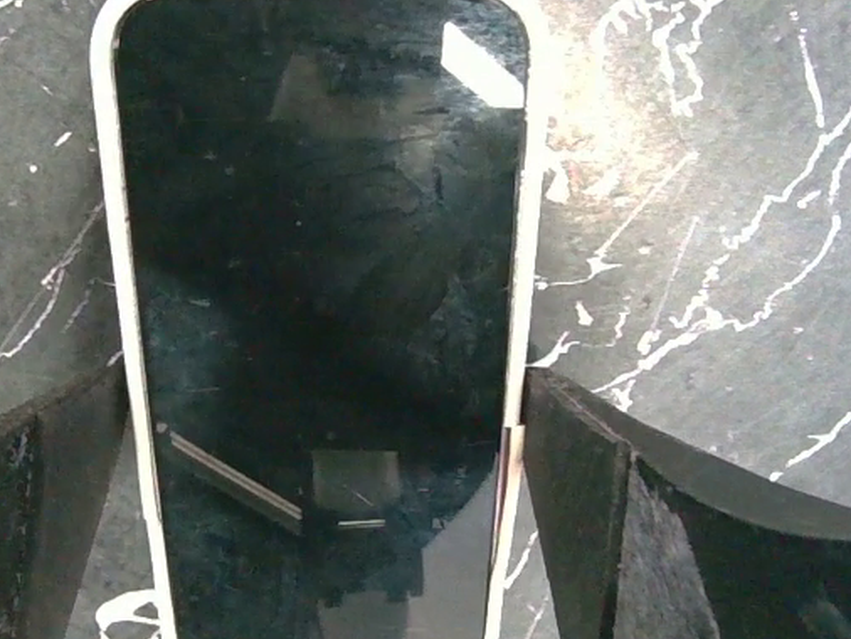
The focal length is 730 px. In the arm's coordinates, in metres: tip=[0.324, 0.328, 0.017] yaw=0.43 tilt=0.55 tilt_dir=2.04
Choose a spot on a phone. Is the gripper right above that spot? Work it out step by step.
Phone: pixel (320, 123)
Going straight down, the gripper lands at: (316, 384)
Offset right in the image: about 0.003 m
Offset up in the image: about 0.054 m
Image right, in the arm's axes = (cos(yaw), sin(yaw)) = (cos(0.43), sin(0.43)) = (0.909, 0.417)
Image up, in the arm's axes = (-sin(yaw), cos(yaw)) = (-0.417, 0.909)
Move = offset right * image right + offset up * image up = 0.003 * (0.909, 0.417) + 0.054 * (-0.417, 0.909) = (-0.020, 0.050) m
Target = tip + move = (0.324, 0.328) + (-0.020, 0.050) = (0.304, 0.378) m
Distance to move = sqrt((-0.020)^2 + 0.050^2) = 0.054 m
Lined up (within 0.02 m)? 0.054 >= 0.02, so no
